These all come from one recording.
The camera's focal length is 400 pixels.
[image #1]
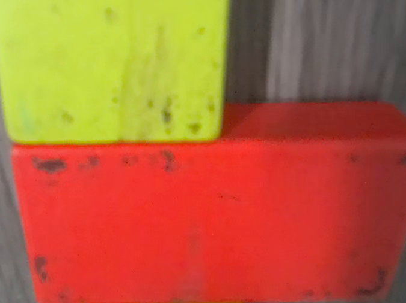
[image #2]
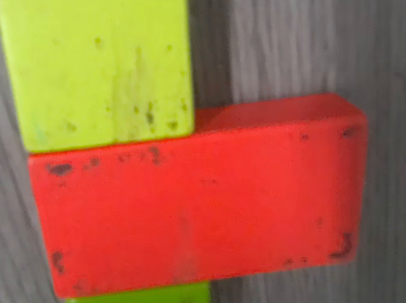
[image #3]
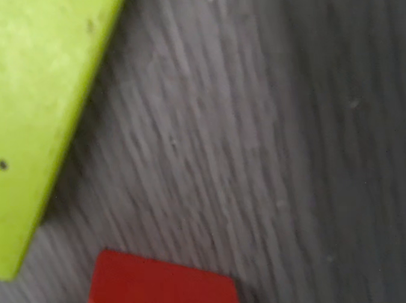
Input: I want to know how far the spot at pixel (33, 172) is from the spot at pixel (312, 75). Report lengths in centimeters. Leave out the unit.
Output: 5
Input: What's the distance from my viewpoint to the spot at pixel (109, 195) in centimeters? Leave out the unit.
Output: 8
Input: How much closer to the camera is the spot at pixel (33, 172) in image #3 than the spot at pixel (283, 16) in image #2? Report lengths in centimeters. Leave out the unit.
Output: 2
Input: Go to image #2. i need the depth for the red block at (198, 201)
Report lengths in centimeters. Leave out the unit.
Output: 8
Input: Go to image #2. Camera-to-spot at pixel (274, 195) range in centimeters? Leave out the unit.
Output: 8
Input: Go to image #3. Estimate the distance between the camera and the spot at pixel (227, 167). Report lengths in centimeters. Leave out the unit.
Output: 8
